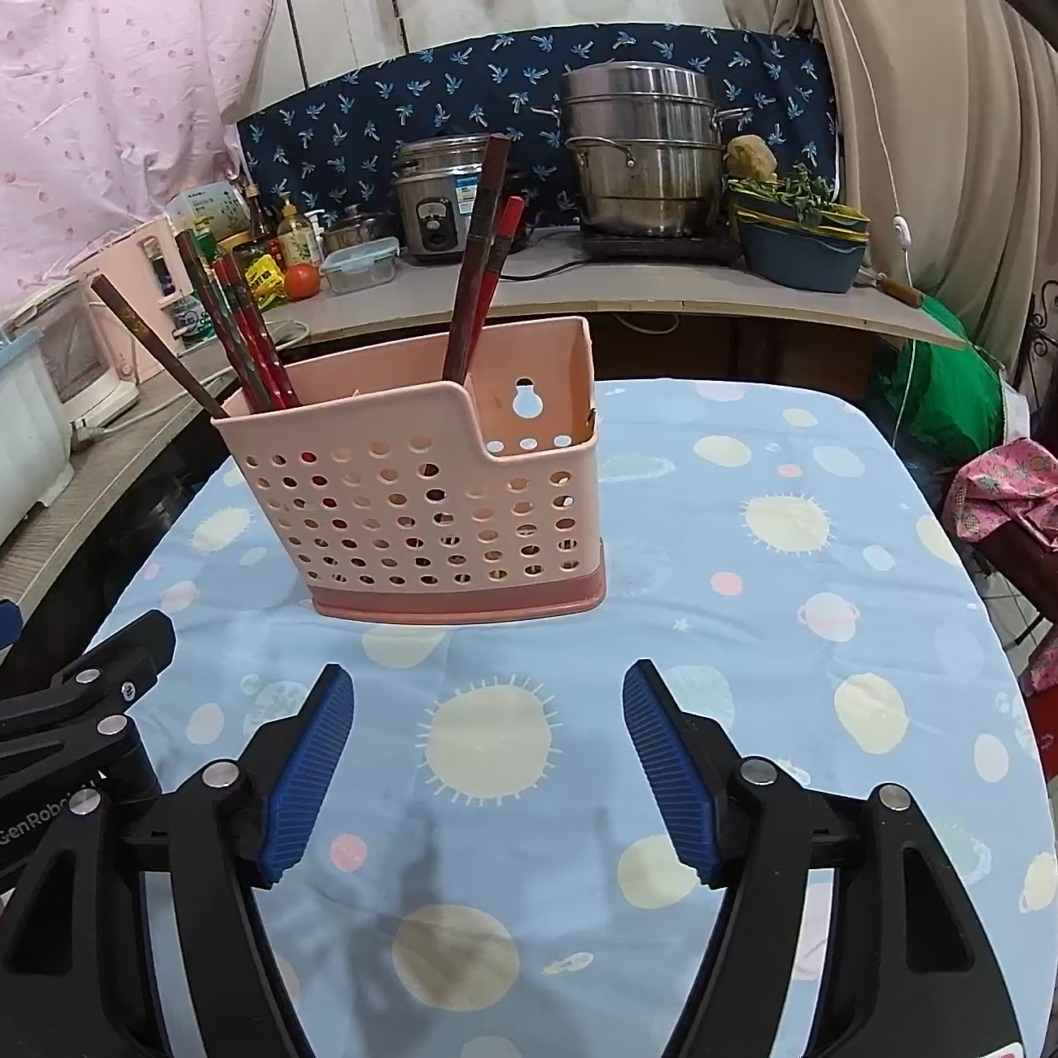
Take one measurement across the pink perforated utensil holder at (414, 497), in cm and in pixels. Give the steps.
Real size ~ 16.0 cm
Edges: (397, 341), (432, 623)
Size in the image = sqrt((432 - 397)**2 + (623 - 341)**2) = 284 px
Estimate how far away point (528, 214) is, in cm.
103.3
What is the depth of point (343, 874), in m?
0.19
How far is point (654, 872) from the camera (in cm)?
17.1
